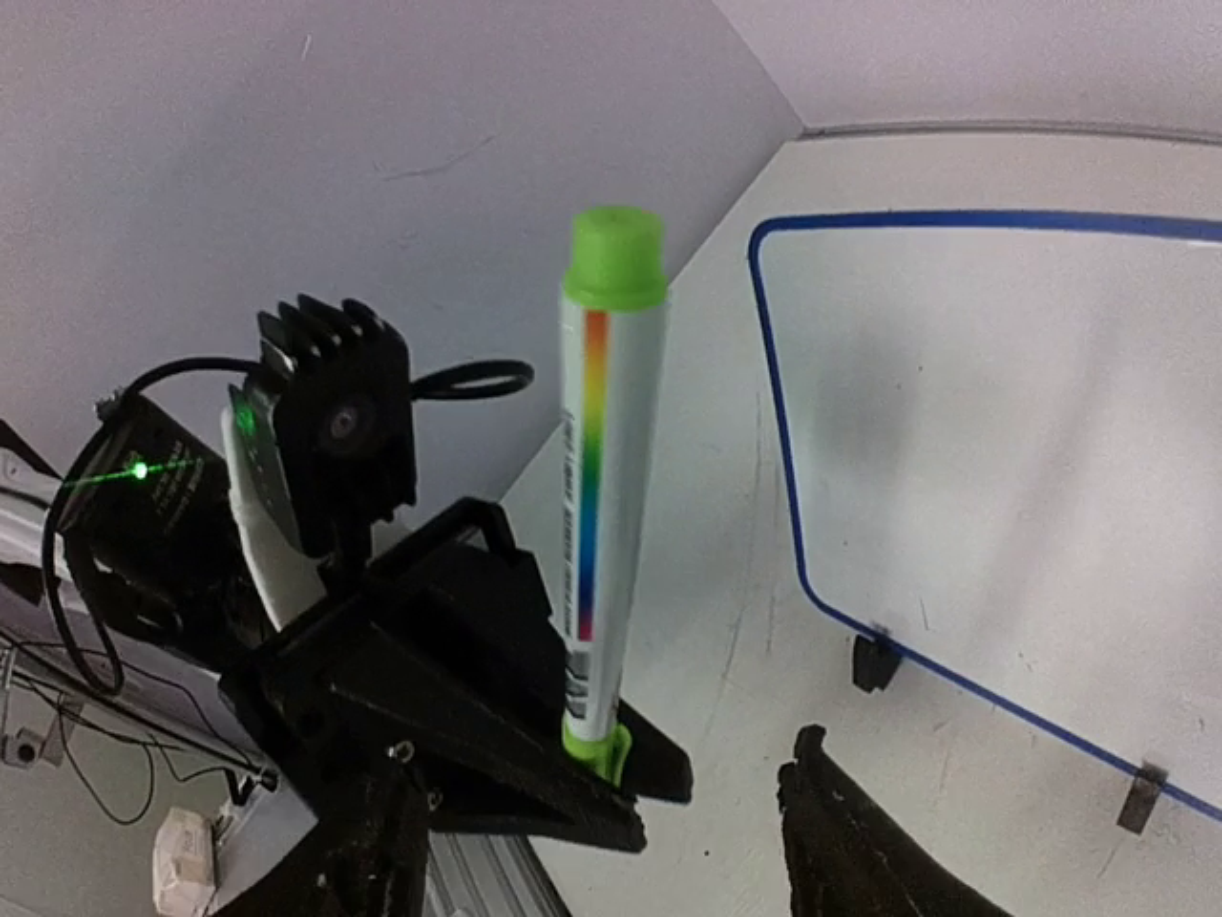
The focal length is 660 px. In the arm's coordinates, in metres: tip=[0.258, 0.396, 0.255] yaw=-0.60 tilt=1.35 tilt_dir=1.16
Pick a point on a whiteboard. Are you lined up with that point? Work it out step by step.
Whiteboard: at (999, 377)
Going straight down, the gripper lands at: (963, 882)
Offset right in the image ≈ 0.098 m
Offset up in the image ≈ 0.133 m
Image right, in the arm's axes = (cos(yaw), sin(yaw)) = (cos(-0.60), sin(-0.60)) = (0.825, -0.565)
Image up, in the arm's axes = (-sin(yaw), cos(yaw)) = (0.565, 0.825)
Move = offset right × image right + offset up × image up = 0.098 × (0.825, -0.565) + 0.133 × (0.565, 0.825) = (0.156, 0.054) m
Target = tip + move = (0.258, 0.396) + (0.156, 0.054) = (0.414, 0.450) m
Distance to move = √(0.156² + 0.054²) = 0.165 m
Lined up (within 0.02 m)? 0.165 ≥ 0.02, so no
